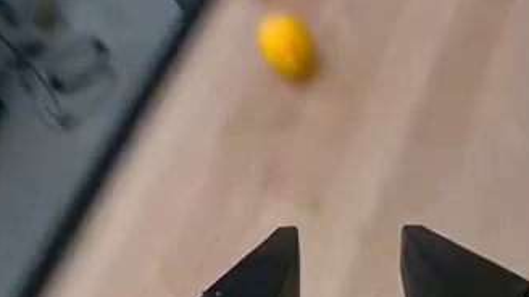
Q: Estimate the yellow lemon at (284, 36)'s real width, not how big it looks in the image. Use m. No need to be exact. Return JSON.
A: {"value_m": 0.05}
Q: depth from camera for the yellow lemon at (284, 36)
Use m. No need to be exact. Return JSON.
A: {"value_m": 0.49}
